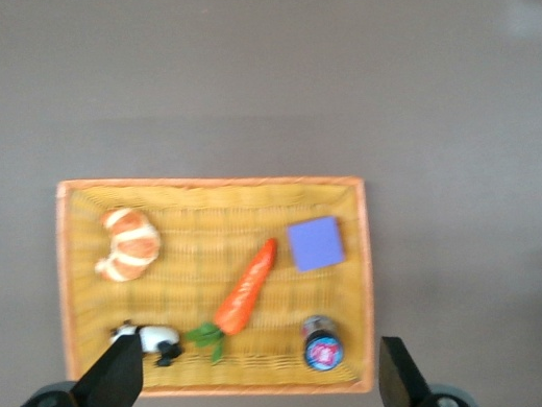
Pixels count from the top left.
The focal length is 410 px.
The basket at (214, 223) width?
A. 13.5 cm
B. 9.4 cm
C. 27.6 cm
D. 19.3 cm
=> C
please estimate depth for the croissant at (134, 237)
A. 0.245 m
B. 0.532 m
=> B
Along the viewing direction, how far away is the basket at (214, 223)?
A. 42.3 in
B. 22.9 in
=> B
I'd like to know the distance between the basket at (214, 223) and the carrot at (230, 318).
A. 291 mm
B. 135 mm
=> B
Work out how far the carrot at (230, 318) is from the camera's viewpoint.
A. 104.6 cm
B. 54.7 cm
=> B
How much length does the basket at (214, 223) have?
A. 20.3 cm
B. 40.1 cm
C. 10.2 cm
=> B
